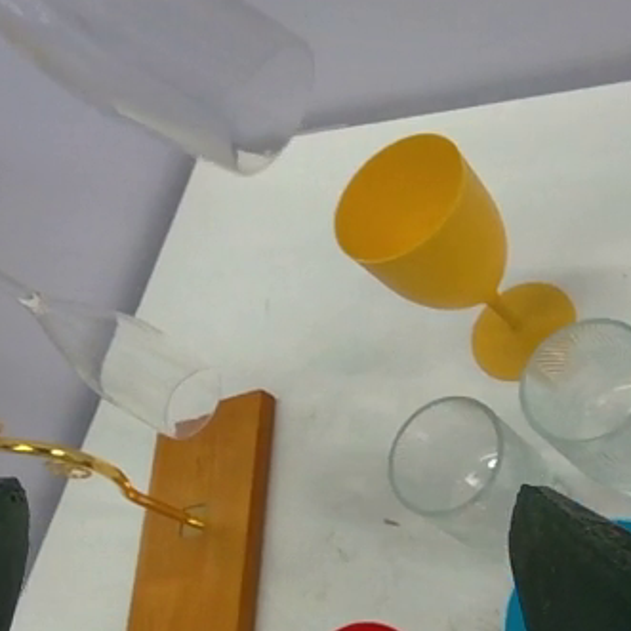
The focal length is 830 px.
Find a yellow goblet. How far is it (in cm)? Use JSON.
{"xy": [405, 197], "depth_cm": 48.4}
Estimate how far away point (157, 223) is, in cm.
91.7
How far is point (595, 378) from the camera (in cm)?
40.8
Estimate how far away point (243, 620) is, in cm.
60.6
